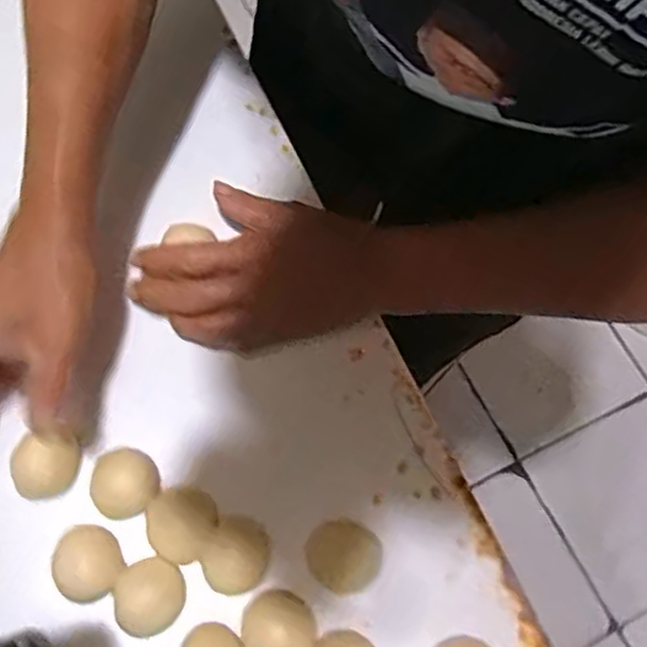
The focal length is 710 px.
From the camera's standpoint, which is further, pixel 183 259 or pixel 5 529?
pixel 5 529

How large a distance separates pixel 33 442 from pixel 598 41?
0.37m

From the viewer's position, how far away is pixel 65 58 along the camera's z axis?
0.37m

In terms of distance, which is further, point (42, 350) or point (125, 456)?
point (125, 456)

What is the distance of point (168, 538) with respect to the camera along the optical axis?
0.45m

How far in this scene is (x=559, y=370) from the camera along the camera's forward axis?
1371 mm

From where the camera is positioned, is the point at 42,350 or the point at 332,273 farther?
the point at 332,273

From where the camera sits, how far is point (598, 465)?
1.32 m

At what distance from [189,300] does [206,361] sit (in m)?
0.06

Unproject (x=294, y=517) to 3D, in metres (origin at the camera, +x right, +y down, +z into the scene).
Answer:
(-0.021, 0.129, 0.475)

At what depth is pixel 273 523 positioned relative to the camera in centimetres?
47.3

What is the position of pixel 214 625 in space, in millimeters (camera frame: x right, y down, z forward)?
(-70, 190, 447)

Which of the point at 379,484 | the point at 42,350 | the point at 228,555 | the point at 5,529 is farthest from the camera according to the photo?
the point at 5,529

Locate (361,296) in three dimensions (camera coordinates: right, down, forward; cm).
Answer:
(2.3, -1.8, 46.7)

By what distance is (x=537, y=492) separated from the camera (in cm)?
129.5

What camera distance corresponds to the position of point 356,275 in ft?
1.52

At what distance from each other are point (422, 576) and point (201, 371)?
200 millimetres

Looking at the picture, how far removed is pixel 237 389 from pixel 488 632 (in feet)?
0.74

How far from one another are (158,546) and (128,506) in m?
0.03

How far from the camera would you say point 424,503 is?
1.608ft

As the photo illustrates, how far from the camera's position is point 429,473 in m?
0.50

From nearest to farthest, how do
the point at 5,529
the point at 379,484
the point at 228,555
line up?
the point at 228,555, the point at 379,484, the point at 5,529

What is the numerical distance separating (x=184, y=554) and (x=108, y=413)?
0.359ft
